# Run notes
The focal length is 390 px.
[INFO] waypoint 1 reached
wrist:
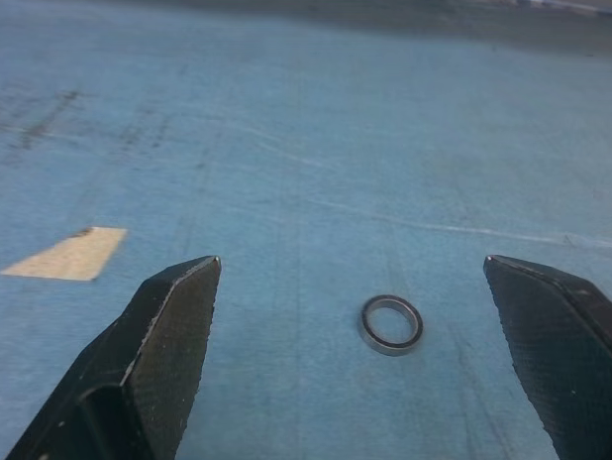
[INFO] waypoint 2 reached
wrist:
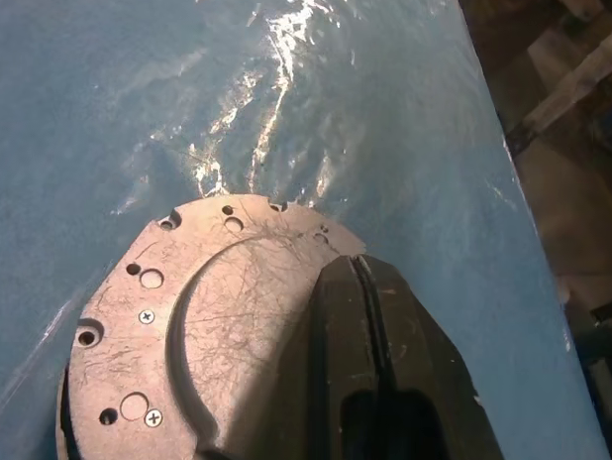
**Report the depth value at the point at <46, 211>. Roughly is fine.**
Looks like 120 mm.

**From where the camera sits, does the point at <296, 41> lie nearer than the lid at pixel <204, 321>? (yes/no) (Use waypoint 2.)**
no

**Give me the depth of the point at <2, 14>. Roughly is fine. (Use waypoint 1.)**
320 mm, roughly.

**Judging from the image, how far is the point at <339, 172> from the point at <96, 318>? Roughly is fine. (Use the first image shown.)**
Estimated: 126 mm.

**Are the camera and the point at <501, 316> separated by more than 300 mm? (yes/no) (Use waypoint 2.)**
no

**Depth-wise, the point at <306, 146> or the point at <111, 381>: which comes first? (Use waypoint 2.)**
Pretty sure it's the point at <111, 381>.

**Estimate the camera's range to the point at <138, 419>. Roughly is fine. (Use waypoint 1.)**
Around 61 mm.

